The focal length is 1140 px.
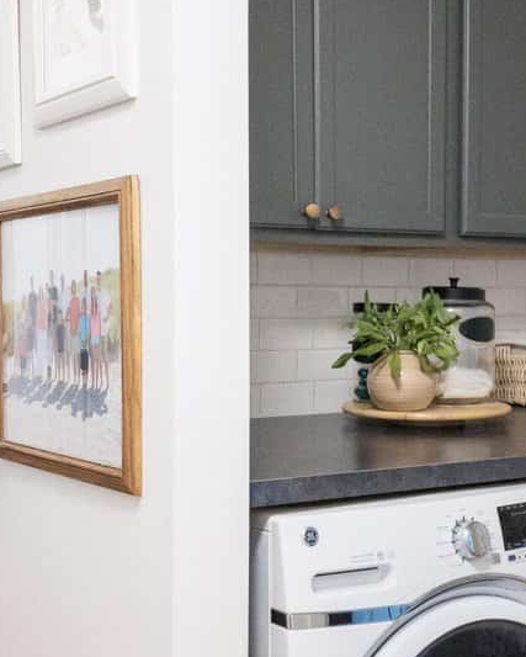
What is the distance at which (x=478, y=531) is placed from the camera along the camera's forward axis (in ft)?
5.93

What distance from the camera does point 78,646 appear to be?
1.80 metres

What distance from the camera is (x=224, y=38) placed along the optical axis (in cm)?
156

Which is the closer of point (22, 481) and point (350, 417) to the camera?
point (22, 481)

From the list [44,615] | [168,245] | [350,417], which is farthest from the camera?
[350,417]

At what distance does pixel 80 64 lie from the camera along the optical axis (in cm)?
175

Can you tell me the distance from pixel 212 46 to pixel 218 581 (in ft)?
2.40

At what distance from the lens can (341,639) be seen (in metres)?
1.66

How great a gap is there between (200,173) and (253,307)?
1.08 m

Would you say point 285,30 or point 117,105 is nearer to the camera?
point 117,105

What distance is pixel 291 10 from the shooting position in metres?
2.25

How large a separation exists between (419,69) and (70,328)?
3.35ft

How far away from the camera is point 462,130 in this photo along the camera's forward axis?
8.11 ft

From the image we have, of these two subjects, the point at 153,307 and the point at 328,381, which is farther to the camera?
the point at 328,381

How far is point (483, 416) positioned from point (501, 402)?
1.58 ft

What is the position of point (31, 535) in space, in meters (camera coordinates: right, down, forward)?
(-0.39, 0.35, 1.98)

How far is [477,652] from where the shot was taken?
5.85 feet

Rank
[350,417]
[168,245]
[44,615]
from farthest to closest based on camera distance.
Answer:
[350,417] > [44,615] > [168,245]

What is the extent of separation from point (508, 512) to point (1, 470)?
91 centimetres

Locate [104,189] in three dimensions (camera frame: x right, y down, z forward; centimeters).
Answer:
(-23, -20, 168)

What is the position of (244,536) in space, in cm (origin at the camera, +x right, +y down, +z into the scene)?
(-3, 30, 162)

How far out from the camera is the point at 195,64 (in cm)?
153

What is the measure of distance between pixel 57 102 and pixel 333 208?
0.66 meters
